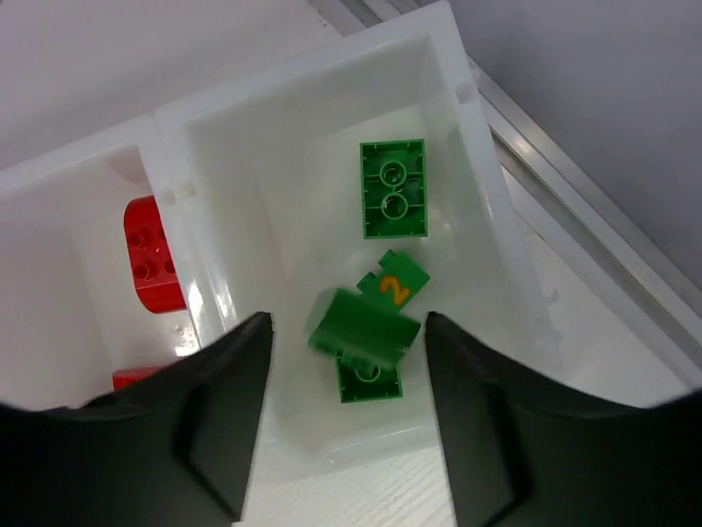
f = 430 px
how much deeper in the frame is the point at (262,291) than the point at (239,337)
(Unit: cm) No need to be exact. Tell me briefly.
Answer: Close to 9 cm.
Point to a red brick, then give the depth in cm.
Answer: (151,256), 21 cm
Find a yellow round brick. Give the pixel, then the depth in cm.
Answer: I can't answer that: there isn't a yellow round brick in the photo.
